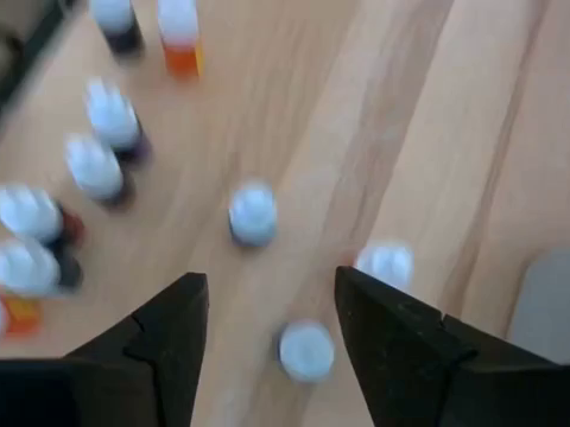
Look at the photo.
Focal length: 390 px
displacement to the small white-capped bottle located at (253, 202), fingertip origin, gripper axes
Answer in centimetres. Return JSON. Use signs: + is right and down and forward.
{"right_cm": -0.5, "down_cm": -1.3, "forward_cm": 3.0}
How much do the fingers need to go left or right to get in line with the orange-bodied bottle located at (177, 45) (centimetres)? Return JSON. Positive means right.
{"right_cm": -3.7}
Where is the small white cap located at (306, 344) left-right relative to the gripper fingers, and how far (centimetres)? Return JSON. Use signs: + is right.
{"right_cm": 1.2}
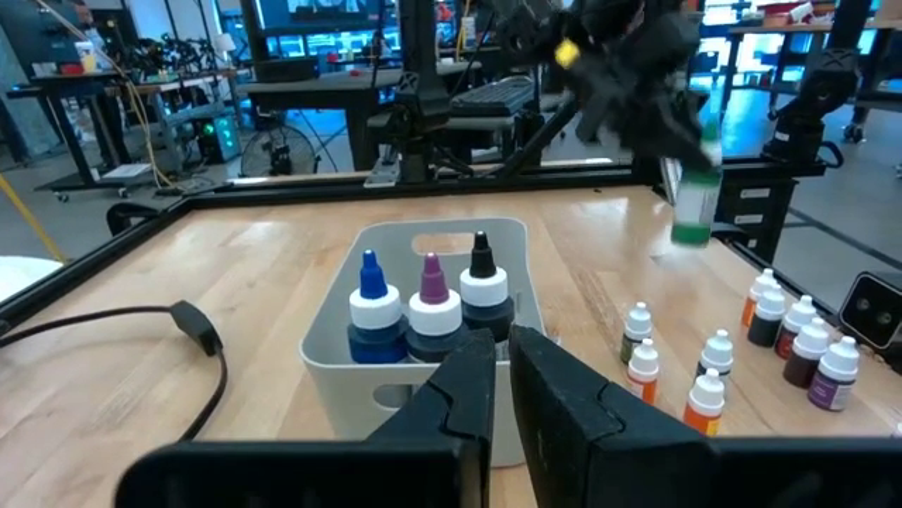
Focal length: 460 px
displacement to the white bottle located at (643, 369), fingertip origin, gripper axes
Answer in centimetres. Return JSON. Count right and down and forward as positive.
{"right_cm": 11.0, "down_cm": 11.0, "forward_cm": 15.3}
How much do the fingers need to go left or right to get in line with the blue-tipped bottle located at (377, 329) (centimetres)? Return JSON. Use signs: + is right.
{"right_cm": -5.3}
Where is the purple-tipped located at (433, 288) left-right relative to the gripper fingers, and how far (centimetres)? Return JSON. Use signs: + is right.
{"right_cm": -2.2}
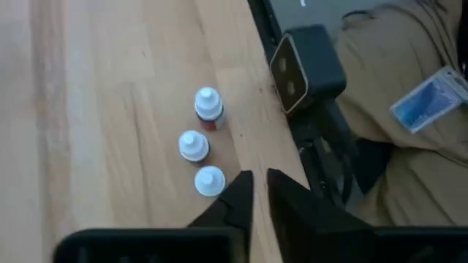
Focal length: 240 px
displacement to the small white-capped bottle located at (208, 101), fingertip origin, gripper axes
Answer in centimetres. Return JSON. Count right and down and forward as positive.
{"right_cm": -2.6, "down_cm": -2.6, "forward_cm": 4.0}
